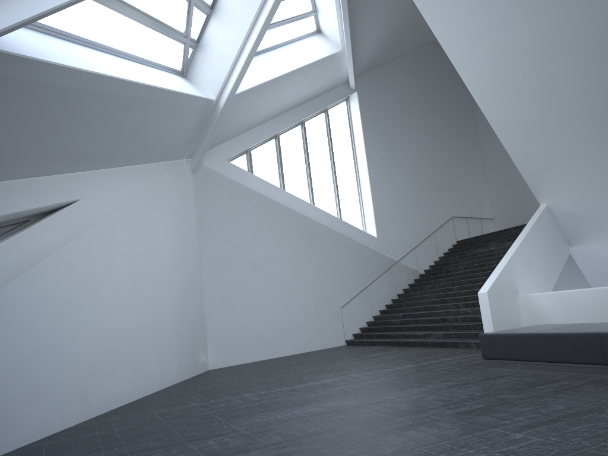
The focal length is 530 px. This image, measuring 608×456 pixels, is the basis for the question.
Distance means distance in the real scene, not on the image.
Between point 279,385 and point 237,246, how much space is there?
21.7 feet

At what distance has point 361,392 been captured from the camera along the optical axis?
26.0ft

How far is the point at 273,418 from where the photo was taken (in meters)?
6.71

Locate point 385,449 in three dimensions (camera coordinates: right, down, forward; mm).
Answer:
(734, 1995, 4736)

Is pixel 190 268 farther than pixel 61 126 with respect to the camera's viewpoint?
Yes

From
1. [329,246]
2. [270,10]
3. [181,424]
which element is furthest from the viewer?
[329,246]

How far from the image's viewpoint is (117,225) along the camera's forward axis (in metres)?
10.2

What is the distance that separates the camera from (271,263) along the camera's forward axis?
1648 cm

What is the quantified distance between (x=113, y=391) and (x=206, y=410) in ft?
7.48

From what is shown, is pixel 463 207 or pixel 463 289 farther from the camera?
pixel 463 207

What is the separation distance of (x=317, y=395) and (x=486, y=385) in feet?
8.20

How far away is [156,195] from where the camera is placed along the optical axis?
40.4ft

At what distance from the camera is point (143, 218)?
11.5 m

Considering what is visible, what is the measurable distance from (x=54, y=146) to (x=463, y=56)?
963 centimetres

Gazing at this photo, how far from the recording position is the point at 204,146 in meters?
14.6

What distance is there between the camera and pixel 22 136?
723cm

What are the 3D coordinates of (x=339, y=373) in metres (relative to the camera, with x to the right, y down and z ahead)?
(0.71, 2.91, 10.54)

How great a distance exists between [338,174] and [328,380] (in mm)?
11548

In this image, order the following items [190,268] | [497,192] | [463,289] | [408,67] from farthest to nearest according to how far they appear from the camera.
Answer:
1. [497,192]
2. [408,67]
3. [463,289]
4. [190,268]

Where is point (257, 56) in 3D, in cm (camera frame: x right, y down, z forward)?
(-139, -517, 1590)

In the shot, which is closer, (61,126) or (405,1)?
(61,126)

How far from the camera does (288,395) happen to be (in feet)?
27.6

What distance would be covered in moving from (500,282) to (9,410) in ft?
33.9
